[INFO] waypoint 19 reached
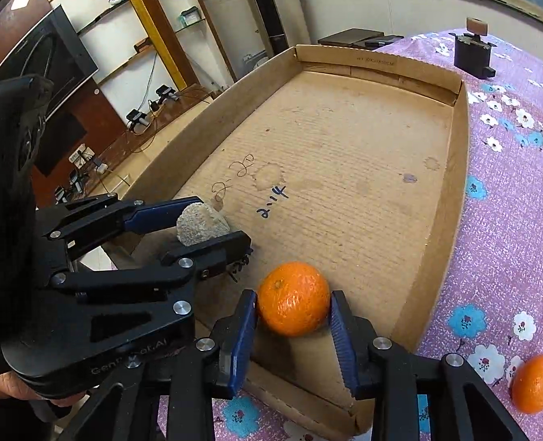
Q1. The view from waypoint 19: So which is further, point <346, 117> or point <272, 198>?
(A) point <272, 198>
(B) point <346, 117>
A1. B

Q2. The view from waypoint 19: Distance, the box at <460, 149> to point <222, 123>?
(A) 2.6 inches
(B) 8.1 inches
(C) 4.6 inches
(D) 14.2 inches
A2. B

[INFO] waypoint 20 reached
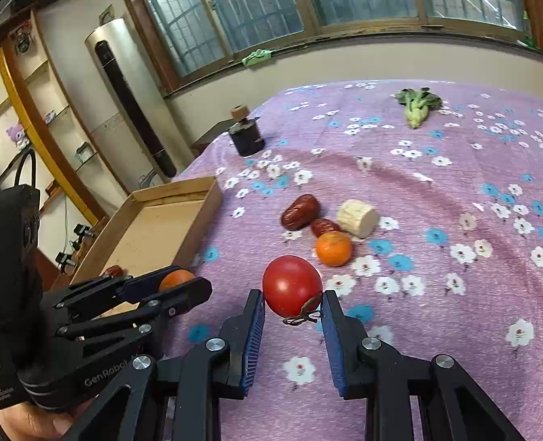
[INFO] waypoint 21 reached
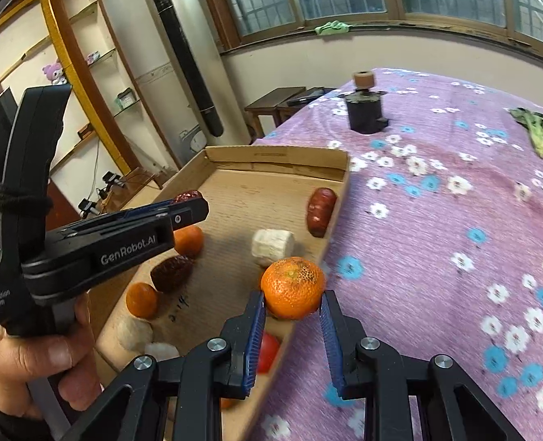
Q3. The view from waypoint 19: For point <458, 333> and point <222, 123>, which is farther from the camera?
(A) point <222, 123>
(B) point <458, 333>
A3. A

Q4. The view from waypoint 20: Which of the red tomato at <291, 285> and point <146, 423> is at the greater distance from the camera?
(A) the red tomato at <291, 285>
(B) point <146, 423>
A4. A

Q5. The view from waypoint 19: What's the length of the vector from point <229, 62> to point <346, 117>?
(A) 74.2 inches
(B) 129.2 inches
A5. A

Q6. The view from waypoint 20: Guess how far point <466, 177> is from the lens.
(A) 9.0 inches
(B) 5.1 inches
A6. A

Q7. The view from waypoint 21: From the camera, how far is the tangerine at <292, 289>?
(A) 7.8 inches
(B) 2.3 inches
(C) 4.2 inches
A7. C

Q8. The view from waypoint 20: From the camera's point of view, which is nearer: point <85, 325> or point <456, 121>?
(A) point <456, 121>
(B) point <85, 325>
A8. B

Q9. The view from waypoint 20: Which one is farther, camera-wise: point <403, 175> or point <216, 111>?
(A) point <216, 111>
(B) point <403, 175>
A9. A

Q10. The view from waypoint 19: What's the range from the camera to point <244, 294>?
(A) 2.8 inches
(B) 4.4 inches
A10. B

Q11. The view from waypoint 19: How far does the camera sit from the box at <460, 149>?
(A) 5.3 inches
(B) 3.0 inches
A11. A

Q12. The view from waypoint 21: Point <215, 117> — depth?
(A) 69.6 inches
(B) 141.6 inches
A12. A

